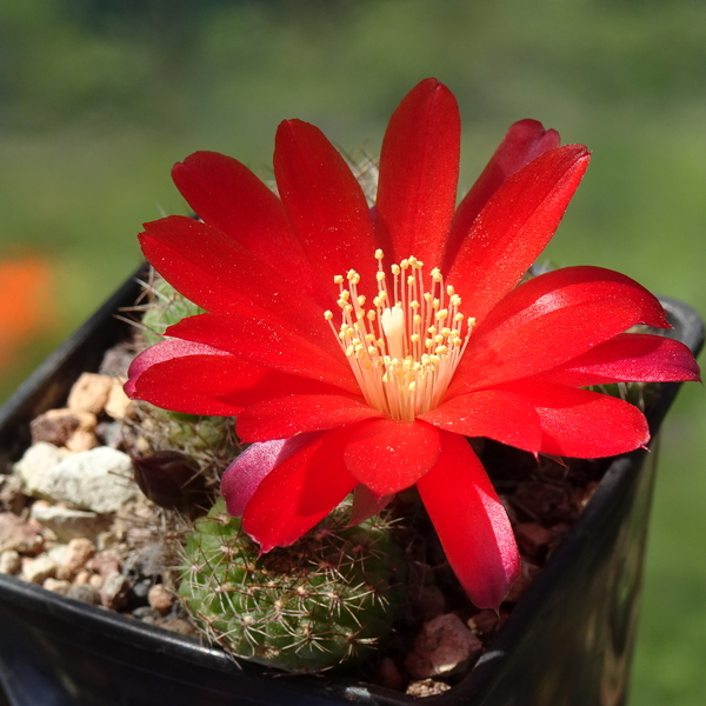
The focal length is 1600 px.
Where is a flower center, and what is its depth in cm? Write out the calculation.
Location: (401, 338)
Endpoints: (381, 251), (413, 418)
Apparent size = √((413 − 381)² + (418 − 251)²) = 170 px
Physical size ≈ 1.4 cm
Distance from the camera = focal length × physical size / apparent size = 1600 × 1.4 / 170 = 13.2 cm
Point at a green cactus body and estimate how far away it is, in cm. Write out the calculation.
Location: (294, 591)
Endpoints: (181, 584), (400, 598)
Apparent size = √((400 − 181)² + (598 − 584)²) = 219 px
Physical size ≈ 1.6 cm
Distance from the camera = focal length × physical size / apparent size = 1600 × 1.6 / 219 = 11.7 cm
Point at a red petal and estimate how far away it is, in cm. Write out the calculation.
Location: (208, 380)
Endpoints: (131, 373), (338, 390)
Apparent size = √((338 − 131)² + (390 − 373)²) = 208 px
Physical size ≈ 1.5 cm
Distance from the camera = focal length × physical size / apparent size = 1600 × 1.5 / 208 = 11.5 cm
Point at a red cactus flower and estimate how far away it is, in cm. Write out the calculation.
Location: (394, 328)
Endpoints: (145, 253), (695, 375)
Apparent size = √((695 − 145)² + (375 − 253)²) = 563 px
Physical size ≈ 4.2 cm
Distance from the camera = focal length × physical size / apparent size = 1600 × 4.2 / 563 = 11.9 cm
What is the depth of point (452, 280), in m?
0.128
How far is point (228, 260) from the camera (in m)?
0.119
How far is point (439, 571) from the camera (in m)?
0.134
